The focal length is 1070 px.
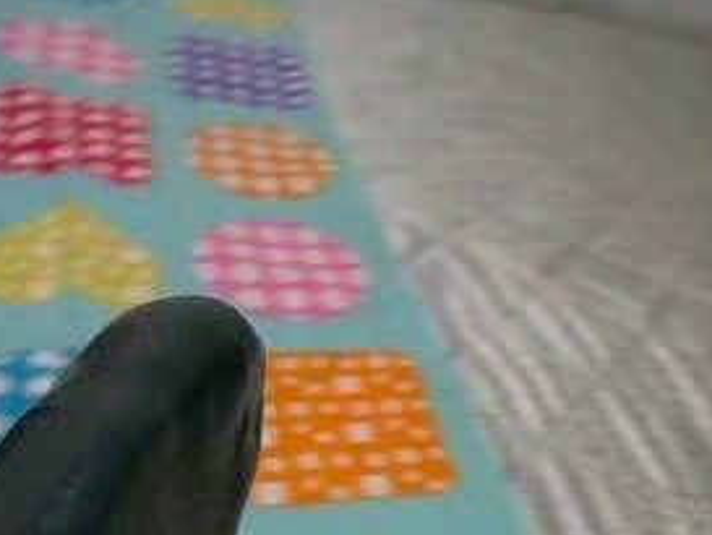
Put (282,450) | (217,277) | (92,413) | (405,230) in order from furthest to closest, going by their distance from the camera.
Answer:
(405,230), (217,277), (282,450), (92,413)

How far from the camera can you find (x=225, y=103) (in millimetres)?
969

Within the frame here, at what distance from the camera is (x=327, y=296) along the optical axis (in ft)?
2.494

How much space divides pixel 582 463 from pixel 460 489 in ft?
0.300

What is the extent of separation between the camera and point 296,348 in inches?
27.59

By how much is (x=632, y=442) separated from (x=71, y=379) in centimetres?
64.4

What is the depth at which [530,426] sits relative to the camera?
2.236ft

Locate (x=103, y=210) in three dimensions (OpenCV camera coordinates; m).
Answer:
(-0.173, -0.039, 0.788)

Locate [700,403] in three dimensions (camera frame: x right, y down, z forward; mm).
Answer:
(249, 98, 740)

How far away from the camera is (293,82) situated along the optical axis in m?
1.041

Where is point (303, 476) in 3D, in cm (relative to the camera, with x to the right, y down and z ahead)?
(-2.7, 11.7, 60.4)

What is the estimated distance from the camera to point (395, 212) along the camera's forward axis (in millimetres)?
880

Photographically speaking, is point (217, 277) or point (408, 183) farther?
point (408, 183)

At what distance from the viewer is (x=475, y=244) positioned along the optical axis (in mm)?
868

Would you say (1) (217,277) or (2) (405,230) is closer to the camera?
(1) (217,277)

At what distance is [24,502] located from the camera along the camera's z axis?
0.070 m

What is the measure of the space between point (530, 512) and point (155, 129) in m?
0.466

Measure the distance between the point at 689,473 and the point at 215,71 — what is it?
0.581 metres

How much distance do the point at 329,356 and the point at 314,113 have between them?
1.168 ft

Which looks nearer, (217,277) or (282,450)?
(282,450)

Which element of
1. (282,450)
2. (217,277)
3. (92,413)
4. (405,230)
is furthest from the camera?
(405,230)

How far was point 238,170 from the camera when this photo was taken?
87.7 centimetres
